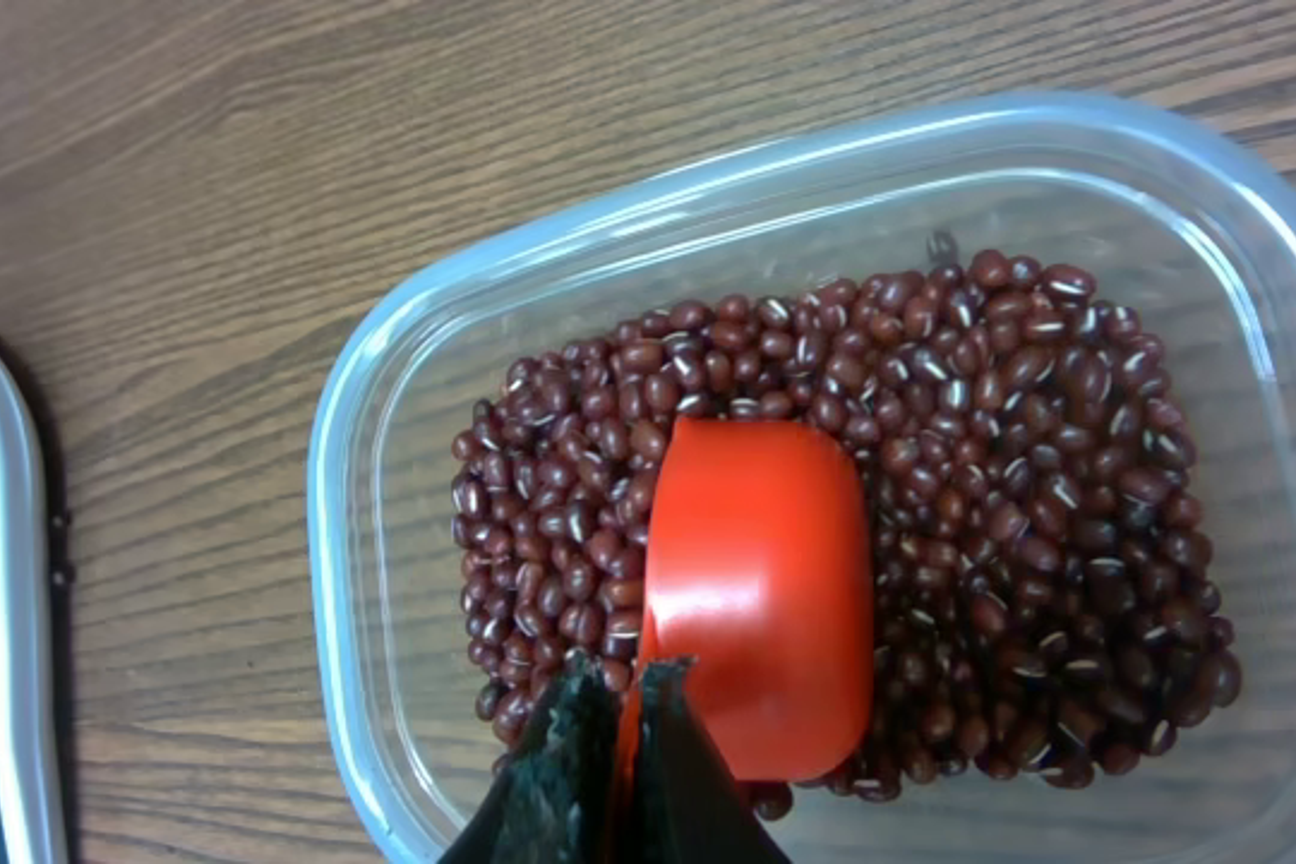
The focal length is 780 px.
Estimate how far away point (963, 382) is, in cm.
13.7
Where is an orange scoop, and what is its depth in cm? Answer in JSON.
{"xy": [757, 596], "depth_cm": 11.6}
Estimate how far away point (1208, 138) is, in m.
0.097
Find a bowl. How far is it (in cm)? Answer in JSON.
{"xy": [1088, 181], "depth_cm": 10.8}
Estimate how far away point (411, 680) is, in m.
0.217
